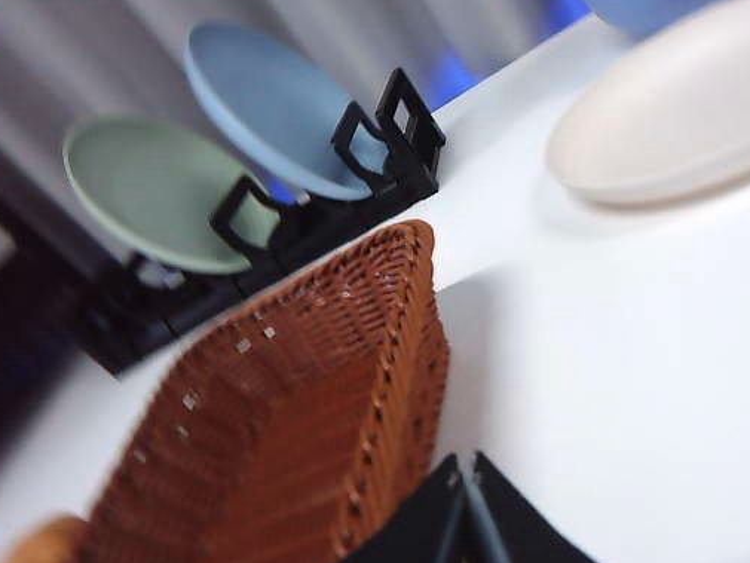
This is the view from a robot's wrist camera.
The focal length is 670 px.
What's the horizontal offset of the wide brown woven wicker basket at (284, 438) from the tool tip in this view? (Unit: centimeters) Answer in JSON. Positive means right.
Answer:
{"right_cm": -10.9}
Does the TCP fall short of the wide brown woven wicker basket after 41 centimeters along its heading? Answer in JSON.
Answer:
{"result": false}
